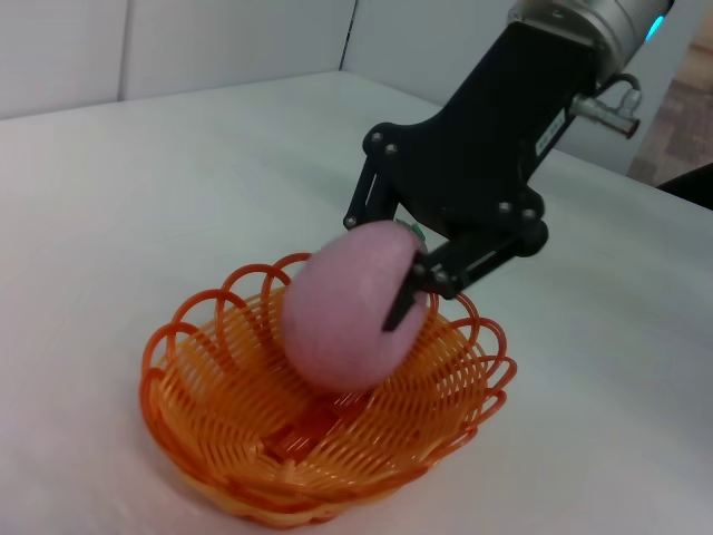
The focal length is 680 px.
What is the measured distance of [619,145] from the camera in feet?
2.396

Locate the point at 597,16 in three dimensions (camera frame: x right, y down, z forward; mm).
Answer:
(91, -93, 251)

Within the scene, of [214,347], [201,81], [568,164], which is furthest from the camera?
[568,164]

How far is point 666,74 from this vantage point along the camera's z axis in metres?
0.686

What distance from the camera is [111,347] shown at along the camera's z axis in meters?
0.289

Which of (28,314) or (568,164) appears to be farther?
(568,164)

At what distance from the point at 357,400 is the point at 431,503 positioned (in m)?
0.053

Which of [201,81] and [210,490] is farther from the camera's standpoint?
[201,81]

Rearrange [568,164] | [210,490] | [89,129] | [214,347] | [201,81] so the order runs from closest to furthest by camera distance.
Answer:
[210,490], [214,347], [89,129], [201,81], [568,164]

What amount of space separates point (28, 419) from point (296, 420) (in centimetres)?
9.8

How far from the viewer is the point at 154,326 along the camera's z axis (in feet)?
1.013

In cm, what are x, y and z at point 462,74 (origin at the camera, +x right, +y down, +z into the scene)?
(12.7, -22.0, 76.2)

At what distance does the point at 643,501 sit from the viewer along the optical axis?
0.292 m

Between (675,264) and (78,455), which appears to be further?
(675,264)

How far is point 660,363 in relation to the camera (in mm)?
399

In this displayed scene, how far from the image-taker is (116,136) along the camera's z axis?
47.8 centimetres

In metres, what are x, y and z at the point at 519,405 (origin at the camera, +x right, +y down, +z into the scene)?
(0.082, 0.065, 0.328)

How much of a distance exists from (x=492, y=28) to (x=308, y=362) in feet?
1.943

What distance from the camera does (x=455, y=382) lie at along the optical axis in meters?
0.295

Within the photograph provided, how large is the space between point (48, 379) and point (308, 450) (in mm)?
104

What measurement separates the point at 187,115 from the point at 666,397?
15.85 inches

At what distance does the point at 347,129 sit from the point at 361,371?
42.1 cm

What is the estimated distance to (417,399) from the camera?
0.293 meters
